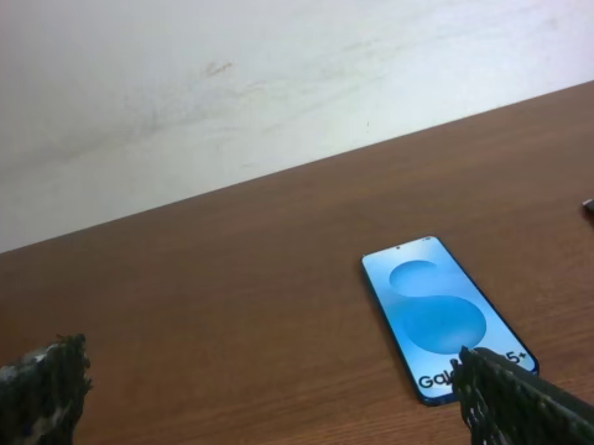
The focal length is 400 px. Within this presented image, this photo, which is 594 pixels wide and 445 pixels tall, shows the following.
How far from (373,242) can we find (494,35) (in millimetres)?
366

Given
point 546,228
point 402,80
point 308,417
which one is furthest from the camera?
point 402,80

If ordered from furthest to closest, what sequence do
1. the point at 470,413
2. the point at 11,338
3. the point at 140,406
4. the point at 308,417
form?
the point at 11,338
the point at 140,406
the point at 308,417
the point at 470,413

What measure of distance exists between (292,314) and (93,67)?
1.435 feet

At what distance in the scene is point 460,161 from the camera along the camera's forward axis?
0.505 meters

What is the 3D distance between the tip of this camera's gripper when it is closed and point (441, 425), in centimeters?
19.4

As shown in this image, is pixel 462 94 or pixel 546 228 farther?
pixel 462 94

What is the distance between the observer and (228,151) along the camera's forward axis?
60.5cm

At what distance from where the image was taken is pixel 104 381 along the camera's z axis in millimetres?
343

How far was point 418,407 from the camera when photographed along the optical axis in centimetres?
25.5

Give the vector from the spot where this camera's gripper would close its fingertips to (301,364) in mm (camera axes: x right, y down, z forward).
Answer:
(8, 74, 212)

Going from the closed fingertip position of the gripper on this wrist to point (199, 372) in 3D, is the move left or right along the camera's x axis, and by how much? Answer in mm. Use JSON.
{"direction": "left", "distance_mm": 75}

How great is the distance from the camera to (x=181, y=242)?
0.519 metres

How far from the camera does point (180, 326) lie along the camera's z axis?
14.94 inches

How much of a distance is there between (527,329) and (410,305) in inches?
3.14

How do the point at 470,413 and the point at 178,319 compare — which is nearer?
the point at 470,413

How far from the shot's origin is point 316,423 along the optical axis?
263 millimetres

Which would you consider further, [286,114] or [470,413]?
[286,114]

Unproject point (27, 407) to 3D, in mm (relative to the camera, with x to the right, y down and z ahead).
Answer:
(-51, 35, 72)

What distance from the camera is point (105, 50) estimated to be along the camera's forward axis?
52.3 centimetres

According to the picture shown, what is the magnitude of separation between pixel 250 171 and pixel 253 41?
7.33 inches

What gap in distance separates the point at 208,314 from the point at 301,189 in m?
0.236

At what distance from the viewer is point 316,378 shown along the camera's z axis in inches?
11.53

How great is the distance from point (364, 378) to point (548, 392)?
224 mm

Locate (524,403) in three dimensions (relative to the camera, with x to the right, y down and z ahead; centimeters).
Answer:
(4.3, 3.4, 7.7)

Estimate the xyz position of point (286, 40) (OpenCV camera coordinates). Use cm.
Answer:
(-1.5, -24.4, 53.6)

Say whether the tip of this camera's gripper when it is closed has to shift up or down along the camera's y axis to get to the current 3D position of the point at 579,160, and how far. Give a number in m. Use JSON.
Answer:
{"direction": "up", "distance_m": 0.101}
